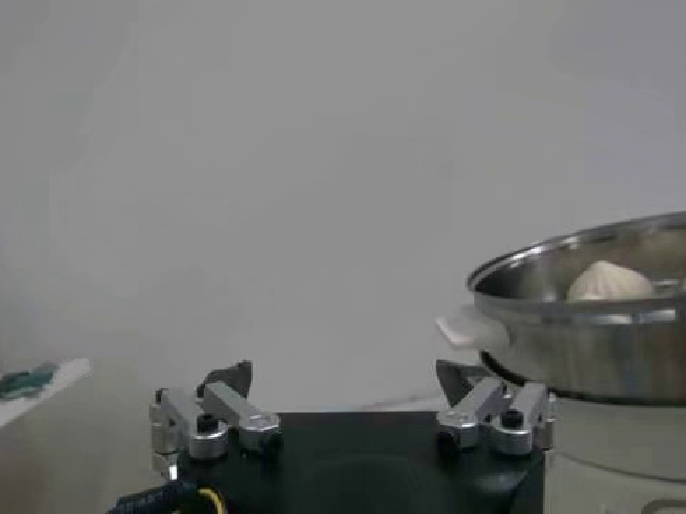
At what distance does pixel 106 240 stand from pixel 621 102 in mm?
804

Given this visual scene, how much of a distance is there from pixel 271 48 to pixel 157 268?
38.3 centimetres

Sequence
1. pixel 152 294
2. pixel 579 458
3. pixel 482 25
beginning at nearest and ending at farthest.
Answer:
1. pixel 579 458
2. pixel 482 25
3. pixel 152 294

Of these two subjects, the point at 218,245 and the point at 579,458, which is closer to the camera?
the point at 579,458

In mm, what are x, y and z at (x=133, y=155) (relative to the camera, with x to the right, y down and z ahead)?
(-328, -158, 701)

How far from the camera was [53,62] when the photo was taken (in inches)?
27.08

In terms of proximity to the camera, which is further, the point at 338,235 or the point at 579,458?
the point at 338,235

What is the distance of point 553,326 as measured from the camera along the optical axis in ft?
1.079

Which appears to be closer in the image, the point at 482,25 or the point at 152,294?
the point at 482,25

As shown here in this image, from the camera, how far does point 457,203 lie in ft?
2.294

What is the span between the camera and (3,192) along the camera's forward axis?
71.1cm

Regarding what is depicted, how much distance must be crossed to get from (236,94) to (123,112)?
0.592 ft

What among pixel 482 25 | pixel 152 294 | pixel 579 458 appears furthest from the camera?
pixel 152 294

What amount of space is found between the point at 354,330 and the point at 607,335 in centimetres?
44.9

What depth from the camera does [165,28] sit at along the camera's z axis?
68.0 centimetres

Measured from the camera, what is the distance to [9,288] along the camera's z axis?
726 mm

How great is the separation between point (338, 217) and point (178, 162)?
0.263 m

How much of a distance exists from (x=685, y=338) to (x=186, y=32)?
2.328ft

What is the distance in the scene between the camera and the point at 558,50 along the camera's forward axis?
67.1cm

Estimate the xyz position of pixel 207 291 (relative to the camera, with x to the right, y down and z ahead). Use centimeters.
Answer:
(-21.6, 5.4, 72.0)

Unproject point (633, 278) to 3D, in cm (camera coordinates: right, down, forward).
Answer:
(28.1, 2.1, 45.5)

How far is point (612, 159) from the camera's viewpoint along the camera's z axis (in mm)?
688

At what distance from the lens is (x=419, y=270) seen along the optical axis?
710 millimetres
